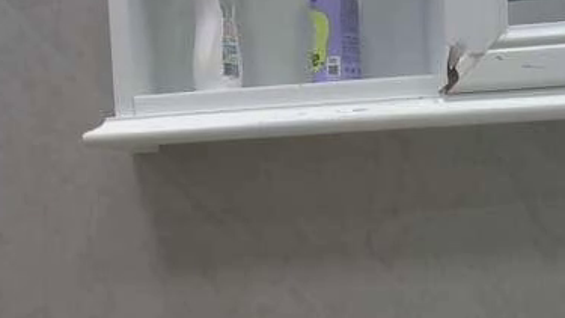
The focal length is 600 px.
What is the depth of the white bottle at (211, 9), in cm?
42.0
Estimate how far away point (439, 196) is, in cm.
43.9
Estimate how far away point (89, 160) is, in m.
0.470
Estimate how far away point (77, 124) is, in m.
0.470
